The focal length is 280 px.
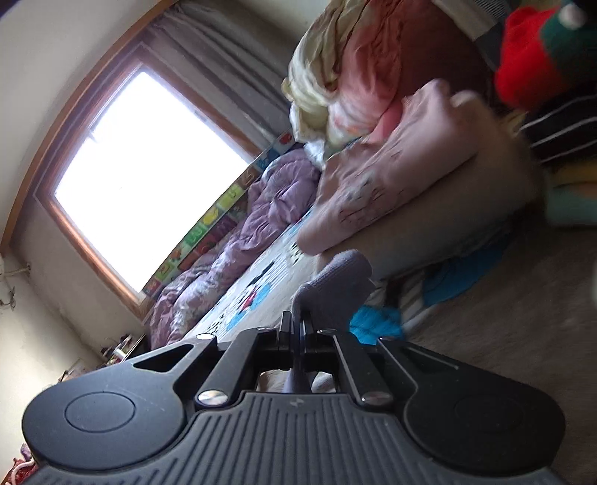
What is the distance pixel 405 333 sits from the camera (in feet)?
0.629

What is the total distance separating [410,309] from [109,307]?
230.2cm

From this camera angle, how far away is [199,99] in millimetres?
1574

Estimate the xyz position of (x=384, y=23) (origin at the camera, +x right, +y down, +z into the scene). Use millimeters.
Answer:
(151, -384, 334)

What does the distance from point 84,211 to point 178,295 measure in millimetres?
1156

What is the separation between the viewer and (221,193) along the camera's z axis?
168.6 cm

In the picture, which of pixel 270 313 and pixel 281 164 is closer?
pixel 270 313

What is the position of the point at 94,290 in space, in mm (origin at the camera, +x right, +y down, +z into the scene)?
(-1620, 313, 1815)

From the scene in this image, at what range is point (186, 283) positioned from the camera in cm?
161.1

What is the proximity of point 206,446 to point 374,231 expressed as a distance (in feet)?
0.615

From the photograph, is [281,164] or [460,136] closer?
[460,136]

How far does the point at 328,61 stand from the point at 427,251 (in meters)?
0.418

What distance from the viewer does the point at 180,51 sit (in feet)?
4.757

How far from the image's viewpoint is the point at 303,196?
1281 mm

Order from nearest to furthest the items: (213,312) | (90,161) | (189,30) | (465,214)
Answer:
1. (465,214)
2. (213,312)
3. (189,30)
4. (90,161)

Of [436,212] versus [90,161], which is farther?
[90,161]

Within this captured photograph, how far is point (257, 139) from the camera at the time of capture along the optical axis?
1643 mm

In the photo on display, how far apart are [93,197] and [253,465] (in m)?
2.381

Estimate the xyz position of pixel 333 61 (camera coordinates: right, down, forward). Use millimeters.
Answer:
(70, -341, 413)

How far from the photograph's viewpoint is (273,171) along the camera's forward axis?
146.9cm

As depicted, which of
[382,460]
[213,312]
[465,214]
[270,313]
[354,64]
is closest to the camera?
[382,460]

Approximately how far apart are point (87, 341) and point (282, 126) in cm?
239.9

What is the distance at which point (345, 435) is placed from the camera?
45 mm
